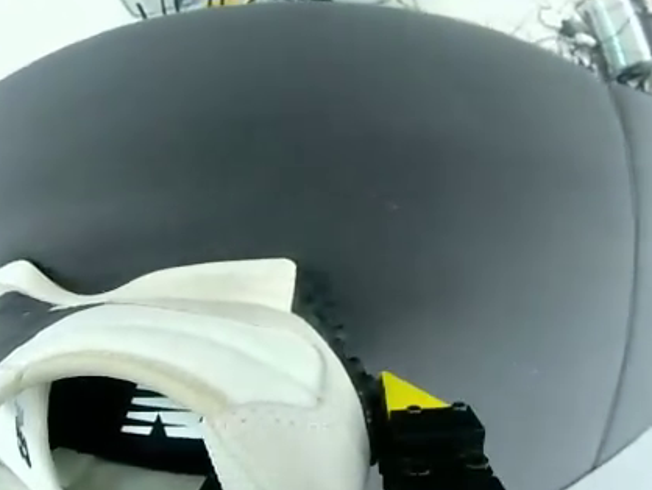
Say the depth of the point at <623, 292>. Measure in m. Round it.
roughly 0.17 m
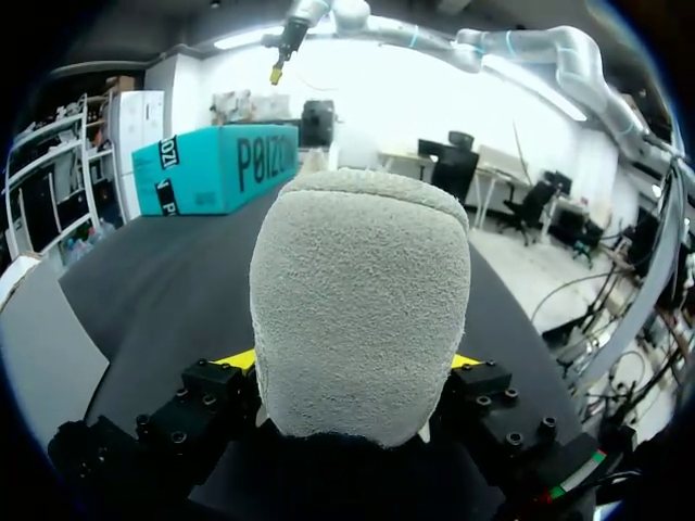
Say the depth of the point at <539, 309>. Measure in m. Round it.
roughly 1.32 m
